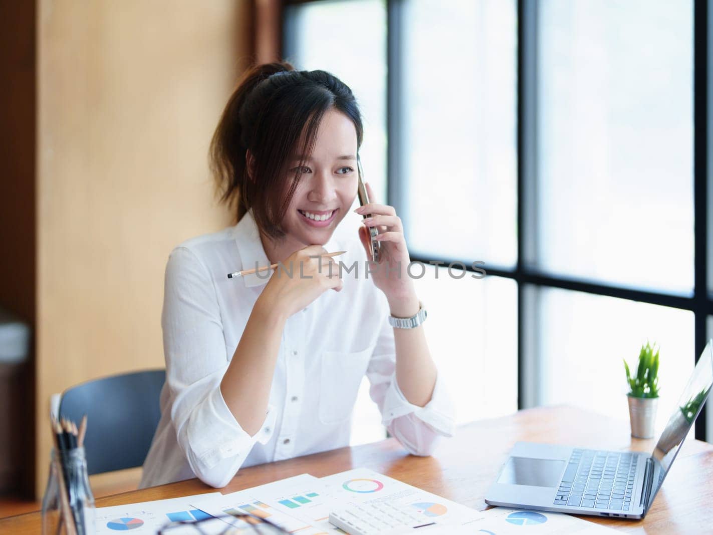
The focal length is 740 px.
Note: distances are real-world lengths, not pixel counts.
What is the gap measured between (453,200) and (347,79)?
0.91 m

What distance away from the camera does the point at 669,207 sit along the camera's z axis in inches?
87.1

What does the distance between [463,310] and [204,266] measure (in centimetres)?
171

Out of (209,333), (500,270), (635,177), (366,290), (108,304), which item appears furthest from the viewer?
(108,304)

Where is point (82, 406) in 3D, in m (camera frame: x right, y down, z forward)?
(-0.63, 0.32, 1.72)

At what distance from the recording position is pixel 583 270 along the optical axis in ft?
8.23

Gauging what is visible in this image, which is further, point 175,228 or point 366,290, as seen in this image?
point 175,228

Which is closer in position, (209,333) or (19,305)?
(209,333)

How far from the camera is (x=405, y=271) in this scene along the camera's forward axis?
5.18 ft

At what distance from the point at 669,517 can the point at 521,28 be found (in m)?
1.91

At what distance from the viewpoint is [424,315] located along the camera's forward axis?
1.60 m

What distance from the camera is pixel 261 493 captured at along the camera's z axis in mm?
1274

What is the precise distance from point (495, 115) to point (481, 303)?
0.74m

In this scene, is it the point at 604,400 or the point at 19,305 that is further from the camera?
the point at 19,305

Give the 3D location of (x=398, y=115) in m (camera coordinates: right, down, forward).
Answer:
(0.19, -0.68, 3.32)

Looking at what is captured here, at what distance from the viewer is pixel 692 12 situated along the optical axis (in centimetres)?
209

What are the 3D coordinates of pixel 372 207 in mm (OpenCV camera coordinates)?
(33, -126, 1547)

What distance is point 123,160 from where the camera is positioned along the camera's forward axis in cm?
334

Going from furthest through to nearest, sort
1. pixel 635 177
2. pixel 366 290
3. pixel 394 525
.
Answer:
pixel 635 177
pixel 366 290
pixel 394 525

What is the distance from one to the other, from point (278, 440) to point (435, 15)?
2108mm

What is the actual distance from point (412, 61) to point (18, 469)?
8.05 feet

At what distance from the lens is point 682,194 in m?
2.17

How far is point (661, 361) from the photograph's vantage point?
2.29m
